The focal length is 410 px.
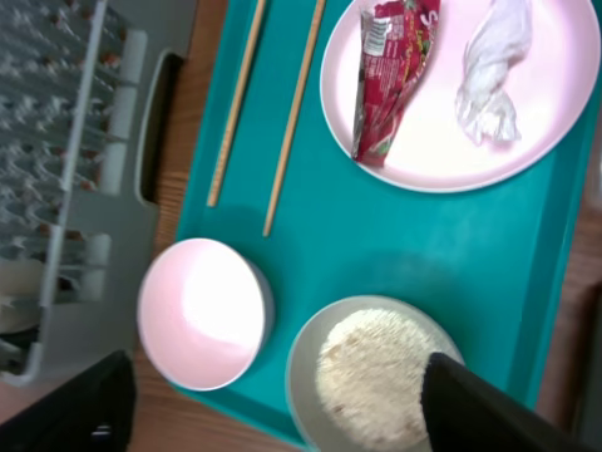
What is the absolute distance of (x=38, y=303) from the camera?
36.4 centimetres

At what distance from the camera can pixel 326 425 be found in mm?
297

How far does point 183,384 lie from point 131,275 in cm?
12.6

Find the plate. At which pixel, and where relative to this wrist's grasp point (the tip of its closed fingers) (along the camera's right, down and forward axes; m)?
(557, 114), offset (0.176, -0.108, 0.183)

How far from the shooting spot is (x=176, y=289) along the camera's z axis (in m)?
0.350

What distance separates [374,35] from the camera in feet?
1.045

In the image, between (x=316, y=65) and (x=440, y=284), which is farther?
(x=316, y=65)

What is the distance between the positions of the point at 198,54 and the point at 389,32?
0.645ft

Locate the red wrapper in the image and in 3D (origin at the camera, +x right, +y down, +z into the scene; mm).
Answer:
[388,75], at (66, -114, 312)

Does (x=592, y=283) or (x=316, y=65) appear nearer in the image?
(x=592, y=283)

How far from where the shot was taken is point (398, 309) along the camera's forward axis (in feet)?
0.950

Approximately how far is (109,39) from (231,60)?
10.7 centimetres

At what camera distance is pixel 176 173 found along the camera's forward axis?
1.320 feet

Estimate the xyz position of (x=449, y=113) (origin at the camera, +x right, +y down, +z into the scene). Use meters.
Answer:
(0.110, -0.084, 0.308)

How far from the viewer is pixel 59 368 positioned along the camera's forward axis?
1.075 ft

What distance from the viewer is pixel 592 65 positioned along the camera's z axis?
10.58 inches

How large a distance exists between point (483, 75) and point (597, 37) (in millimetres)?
68

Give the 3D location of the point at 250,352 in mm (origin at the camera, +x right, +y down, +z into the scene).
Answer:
(-41, 102, 328)

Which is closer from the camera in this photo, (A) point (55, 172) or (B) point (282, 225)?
(B) point (282, 225)
